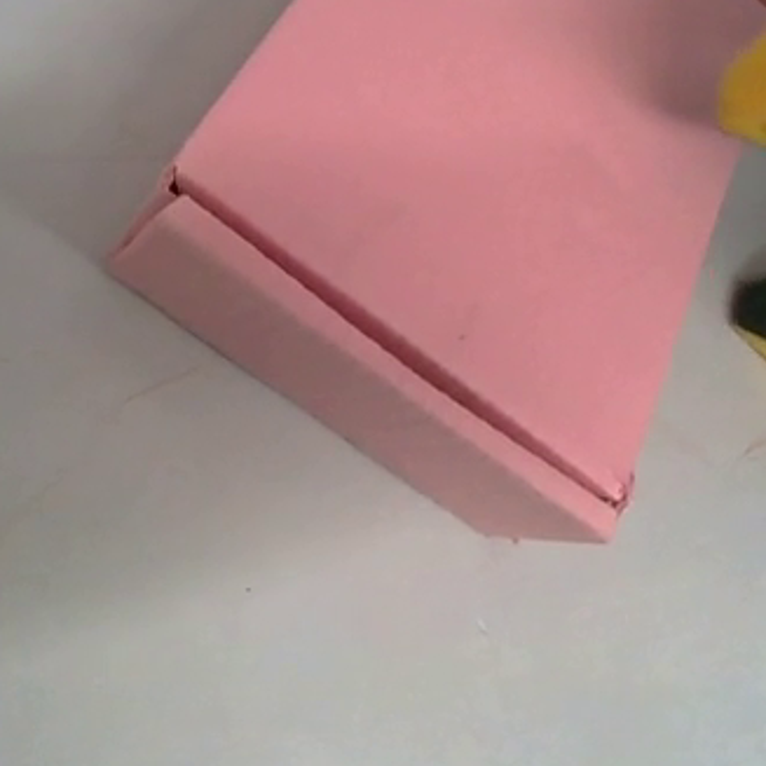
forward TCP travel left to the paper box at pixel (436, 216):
0.085 m
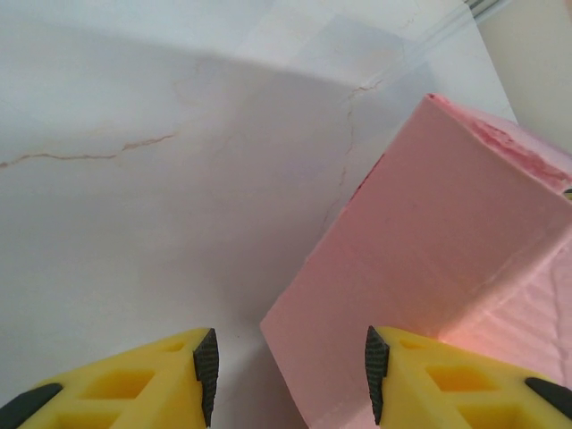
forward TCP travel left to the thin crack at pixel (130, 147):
0.083 m
